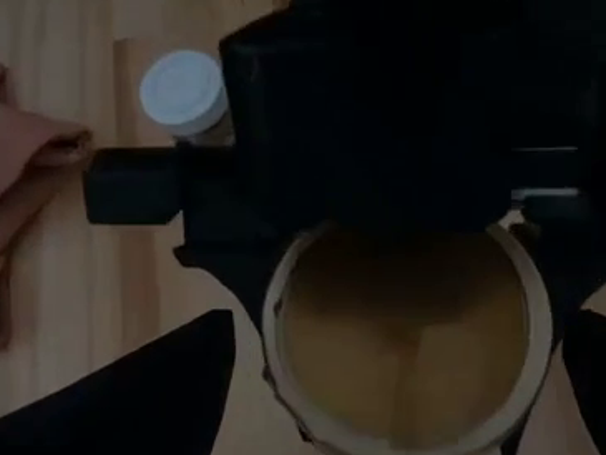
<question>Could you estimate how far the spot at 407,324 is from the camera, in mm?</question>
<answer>Roughly 110 mm</answer>
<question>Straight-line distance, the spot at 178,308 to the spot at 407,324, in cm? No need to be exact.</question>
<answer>Roughly 27 cm</answer>
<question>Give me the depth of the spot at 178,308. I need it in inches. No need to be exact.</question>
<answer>Roughly 14 in</answer>
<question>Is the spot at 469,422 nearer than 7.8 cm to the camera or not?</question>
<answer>No</answer>
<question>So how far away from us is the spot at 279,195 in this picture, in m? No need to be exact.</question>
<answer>Roughly 0.09 m</answer>
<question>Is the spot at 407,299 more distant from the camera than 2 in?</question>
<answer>Yes</answer>
